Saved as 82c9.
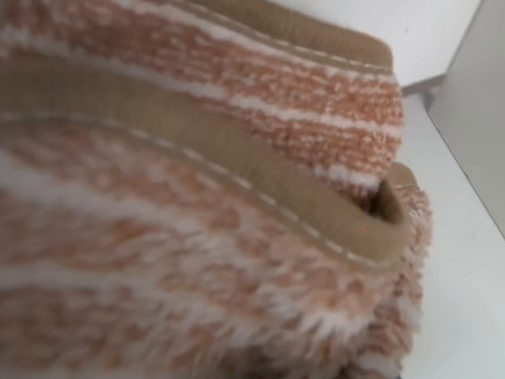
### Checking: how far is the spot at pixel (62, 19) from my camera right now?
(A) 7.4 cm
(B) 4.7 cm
A

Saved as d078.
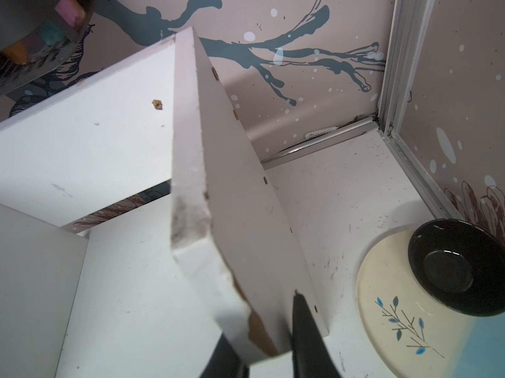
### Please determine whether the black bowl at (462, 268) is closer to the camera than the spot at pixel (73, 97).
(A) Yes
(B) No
B

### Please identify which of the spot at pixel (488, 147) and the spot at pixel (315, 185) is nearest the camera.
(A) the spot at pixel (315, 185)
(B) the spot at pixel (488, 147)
B

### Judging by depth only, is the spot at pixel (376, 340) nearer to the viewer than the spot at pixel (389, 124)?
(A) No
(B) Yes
B

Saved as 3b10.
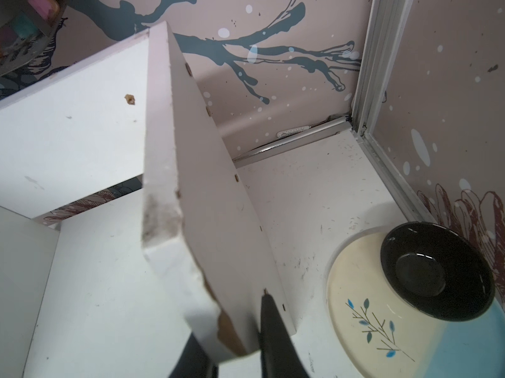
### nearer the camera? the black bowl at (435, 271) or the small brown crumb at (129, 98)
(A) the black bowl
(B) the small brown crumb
B

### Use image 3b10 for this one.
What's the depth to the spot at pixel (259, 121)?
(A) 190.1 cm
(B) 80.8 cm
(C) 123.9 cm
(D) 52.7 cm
D

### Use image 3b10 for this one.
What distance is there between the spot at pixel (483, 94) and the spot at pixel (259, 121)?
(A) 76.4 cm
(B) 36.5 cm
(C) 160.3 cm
B

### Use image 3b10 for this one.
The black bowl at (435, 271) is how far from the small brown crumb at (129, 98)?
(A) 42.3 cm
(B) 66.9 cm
A

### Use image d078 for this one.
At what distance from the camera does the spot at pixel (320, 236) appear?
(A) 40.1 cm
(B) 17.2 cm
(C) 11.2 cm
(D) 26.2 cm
A

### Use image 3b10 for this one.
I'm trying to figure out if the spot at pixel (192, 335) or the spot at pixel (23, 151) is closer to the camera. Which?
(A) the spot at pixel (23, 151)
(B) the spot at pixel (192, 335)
B

